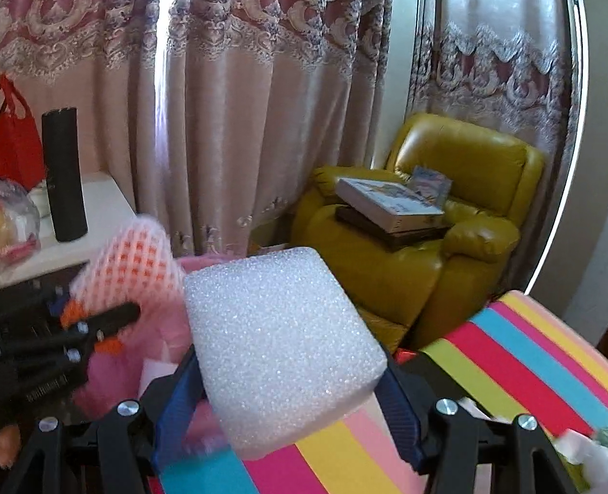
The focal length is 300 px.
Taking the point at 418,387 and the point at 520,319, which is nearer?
the point at 418,387

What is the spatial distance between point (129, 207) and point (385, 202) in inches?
32.22

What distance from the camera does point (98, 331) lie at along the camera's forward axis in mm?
148

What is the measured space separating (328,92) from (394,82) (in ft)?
1.682

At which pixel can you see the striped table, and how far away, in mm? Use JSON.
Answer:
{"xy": [506, 368], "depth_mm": 277}

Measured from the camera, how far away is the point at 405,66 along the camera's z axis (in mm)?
1525

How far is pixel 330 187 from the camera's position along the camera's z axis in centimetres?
124.1

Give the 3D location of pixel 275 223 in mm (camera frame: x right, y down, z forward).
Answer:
(-140, -118, 1472)

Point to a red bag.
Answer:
[2, 143]

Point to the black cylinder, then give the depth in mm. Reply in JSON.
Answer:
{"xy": [65, 175], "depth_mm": 358}

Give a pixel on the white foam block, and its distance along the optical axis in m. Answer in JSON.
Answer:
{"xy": [282, 353], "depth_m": 0.088}

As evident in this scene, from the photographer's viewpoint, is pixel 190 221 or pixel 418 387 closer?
pixel 418 387

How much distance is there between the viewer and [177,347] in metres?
0.213

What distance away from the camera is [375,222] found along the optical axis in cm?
102.2

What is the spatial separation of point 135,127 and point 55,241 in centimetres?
54.5

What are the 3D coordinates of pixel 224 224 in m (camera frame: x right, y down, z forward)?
(-0.328, -0.095, 1.207)

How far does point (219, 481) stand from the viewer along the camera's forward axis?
0.159 m

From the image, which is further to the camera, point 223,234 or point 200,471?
point 223,234

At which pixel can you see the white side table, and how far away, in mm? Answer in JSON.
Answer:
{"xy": [106, 213], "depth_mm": 522}

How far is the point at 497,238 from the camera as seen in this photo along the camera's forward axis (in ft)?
2.766

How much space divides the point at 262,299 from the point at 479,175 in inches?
58.33

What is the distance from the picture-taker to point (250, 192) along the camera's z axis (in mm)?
1222
